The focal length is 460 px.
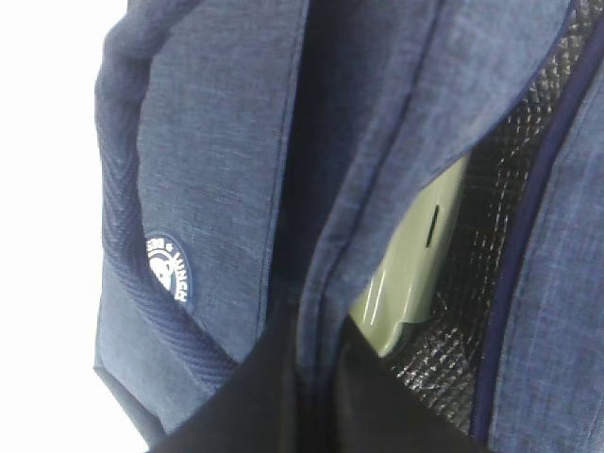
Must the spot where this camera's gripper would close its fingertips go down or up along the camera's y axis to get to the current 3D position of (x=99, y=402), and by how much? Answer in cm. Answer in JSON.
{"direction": "down", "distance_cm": 7.6}

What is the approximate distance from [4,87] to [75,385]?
0.516 feet

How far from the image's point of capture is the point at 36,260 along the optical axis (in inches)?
9.08

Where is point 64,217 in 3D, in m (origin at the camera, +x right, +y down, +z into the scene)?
(-0.118, 0.003, 0.233)

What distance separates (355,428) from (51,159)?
211mm

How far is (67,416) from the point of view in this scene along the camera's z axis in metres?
0.256

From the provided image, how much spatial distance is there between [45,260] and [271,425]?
20.7 cm

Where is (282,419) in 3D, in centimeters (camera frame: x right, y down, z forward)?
(-0.3, 3.1, 6.9)

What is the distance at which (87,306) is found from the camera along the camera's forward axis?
0.815 feet

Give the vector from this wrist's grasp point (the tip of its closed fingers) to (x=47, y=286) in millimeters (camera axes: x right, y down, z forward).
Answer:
(-131, 6, 115)

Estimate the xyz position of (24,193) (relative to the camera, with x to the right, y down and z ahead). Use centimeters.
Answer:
(-13.1, -0.8, 22.1)

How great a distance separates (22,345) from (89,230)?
66mm

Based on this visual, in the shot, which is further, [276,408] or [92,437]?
[92,437]

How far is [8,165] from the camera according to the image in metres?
0.215

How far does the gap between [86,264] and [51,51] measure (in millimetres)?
105

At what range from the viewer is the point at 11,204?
0.220 m

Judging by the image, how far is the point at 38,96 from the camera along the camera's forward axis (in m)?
0.215

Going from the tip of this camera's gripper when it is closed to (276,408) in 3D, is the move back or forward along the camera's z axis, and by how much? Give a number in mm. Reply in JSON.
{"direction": "back", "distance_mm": 49}

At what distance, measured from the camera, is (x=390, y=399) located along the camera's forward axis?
0.245 feet

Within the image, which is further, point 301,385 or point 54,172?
point 54,172

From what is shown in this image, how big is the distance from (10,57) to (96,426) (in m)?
0.199

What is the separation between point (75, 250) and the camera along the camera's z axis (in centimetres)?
23.9

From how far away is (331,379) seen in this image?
8.2 centimetres

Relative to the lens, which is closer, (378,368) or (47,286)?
(378,368)

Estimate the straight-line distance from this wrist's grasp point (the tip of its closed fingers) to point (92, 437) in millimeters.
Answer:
214
